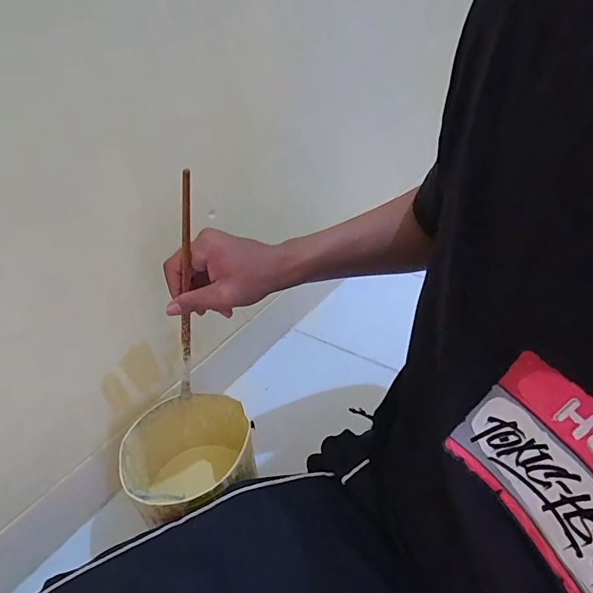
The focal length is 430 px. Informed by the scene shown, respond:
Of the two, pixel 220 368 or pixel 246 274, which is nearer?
pixel 246 274

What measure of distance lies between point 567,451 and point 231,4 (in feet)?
1.600

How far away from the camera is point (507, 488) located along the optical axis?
25.5cm

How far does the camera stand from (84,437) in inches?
20.32

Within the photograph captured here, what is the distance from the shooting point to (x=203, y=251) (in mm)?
400

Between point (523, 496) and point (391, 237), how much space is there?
277 millimetres

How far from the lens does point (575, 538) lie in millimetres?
224

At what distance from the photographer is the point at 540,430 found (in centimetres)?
24.2

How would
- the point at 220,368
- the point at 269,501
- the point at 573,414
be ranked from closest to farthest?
the point at 573,414
the point at 269,501
the point at 220,368

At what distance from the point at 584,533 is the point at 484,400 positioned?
7.7 centimetres

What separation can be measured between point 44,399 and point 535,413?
1.586 ft

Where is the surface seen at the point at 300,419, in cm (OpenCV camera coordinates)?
(0.5, 19.7, 68.3)

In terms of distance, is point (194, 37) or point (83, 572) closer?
point (83, 572)

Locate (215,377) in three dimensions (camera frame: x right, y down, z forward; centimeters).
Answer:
(-15.9, 15.9, 82.9)

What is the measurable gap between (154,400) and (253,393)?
0.631ft

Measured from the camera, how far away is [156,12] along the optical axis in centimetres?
41.5

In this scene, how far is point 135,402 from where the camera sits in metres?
0.558

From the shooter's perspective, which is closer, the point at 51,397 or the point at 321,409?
the point at 51,397

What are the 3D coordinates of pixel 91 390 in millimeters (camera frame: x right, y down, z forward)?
(-253, 116, 510)

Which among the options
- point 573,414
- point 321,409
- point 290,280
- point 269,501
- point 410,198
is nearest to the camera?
point 573,414

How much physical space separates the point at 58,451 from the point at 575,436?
52.0cm

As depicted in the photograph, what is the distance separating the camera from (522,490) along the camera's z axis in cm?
24.9

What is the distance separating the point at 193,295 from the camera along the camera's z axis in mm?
417
